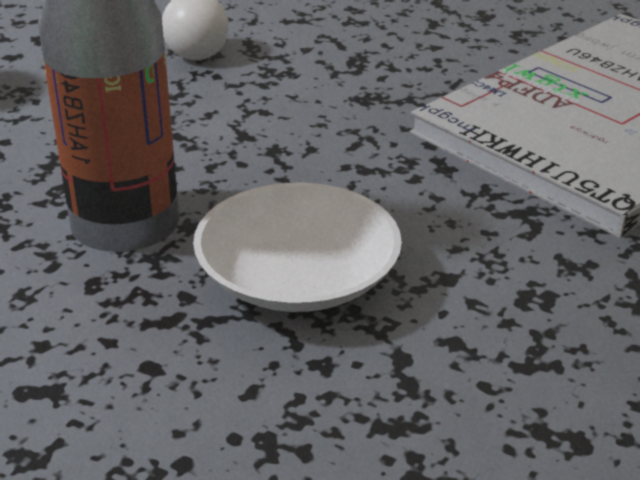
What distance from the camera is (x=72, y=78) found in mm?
421

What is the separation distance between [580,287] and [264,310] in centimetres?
13.6

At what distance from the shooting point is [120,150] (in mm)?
440

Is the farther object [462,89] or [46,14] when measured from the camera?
[462,89]

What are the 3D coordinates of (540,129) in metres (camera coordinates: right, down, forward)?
(0.113, -0.057, 0.537)

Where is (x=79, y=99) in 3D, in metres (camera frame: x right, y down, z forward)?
(-0.098, -0.057, 0.426)

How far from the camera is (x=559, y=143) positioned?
20.70 inches

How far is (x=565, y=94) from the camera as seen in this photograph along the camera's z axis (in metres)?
0.569

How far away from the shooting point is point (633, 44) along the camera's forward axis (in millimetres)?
623

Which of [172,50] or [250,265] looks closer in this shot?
[250,265]

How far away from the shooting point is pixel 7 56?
63.3cm

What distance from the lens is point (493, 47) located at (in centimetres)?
64.7

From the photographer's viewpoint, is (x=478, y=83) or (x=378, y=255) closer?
(x=378, y=255)

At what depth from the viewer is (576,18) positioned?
685mm

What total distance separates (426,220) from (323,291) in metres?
0.077

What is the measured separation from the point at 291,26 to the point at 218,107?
11.7 cm

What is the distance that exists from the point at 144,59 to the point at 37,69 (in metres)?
0.218
